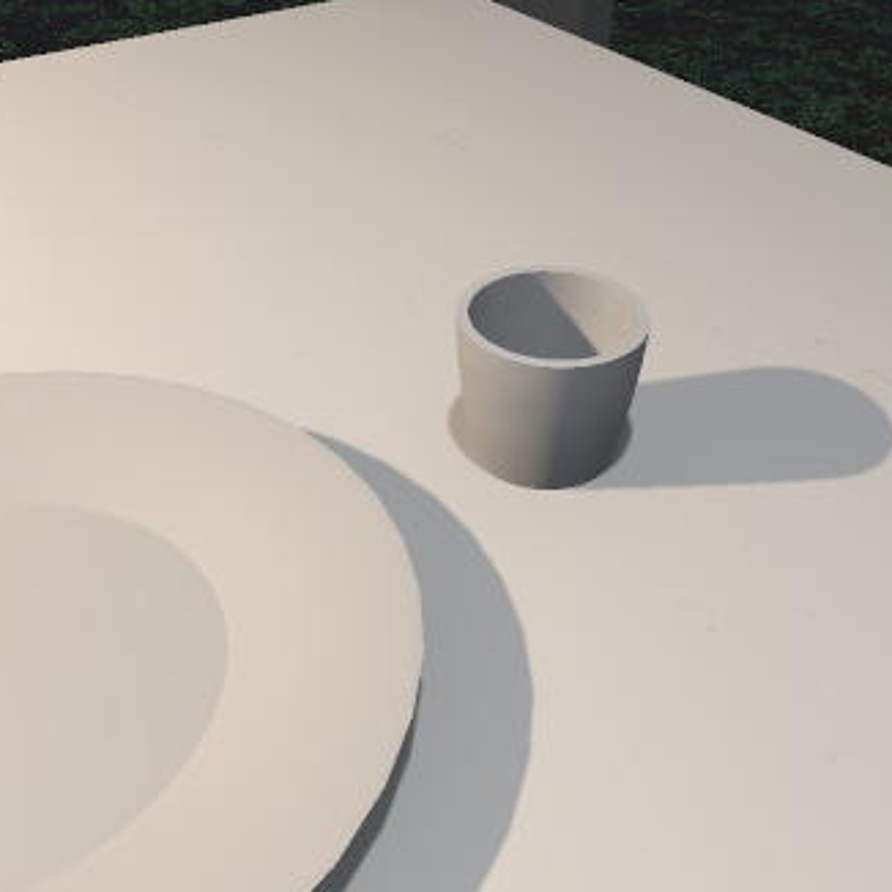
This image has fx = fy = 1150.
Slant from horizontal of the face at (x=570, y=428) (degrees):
83 degrees
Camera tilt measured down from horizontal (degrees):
38 degrees
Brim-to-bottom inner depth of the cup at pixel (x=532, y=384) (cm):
4.0 cm
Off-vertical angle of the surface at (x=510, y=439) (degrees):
8 degrees
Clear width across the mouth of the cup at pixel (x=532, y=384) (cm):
5.0 cm
